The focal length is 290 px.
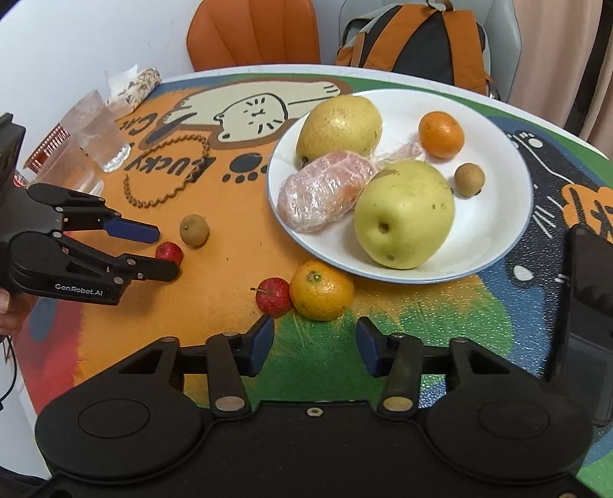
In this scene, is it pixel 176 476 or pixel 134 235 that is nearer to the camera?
pixel 176 476

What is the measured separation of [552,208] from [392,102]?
7.31 inches

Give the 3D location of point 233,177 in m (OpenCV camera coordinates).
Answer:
(-0.083, -0.077, 0.280)

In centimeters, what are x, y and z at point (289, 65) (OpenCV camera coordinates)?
(-4.3, -32.1, 41.3)

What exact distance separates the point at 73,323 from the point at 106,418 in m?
0.30

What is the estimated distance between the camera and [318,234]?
0.19 m

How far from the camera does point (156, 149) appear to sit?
1.159 feet

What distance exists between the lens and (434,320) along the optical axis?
0.571 ft

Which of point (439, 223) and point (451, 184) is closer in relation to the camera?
point (439, 223)

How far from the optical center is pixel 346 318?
0.613 feet

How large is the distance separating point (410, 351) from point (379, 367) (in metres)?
0.01

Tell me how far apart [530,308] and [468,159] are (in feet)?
0.45

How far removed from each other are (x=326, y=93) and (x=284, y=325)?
300 millimetres

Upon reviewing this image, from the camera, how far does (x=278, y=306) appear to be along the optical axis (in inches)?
7.21

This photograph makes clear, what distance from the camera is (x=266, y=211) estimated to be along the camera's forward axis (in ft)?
0.81

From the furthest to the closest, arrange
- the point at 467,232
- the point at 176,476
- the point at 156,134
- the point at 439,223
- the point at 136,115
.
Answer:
the point at 136,115 → the point at 156,134 → the point at 467,232 → the point at 439,223 → the point at 176,476

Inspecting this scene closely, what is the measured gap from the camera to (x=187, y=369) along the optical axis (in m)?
0.09

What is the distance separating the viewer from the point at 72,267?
0.13 meters

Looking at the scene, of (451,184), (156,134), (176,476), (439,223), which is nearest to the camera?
(176,476)

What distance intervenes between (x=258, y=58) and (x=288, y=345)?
106.6cm

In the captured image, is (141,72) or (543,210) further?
(141,72)

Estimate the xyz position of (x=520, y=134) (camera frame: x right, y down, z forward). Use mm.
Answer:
(238, -137, 245)

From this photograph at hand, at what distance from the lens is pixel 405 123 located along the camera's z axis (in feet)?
0.81
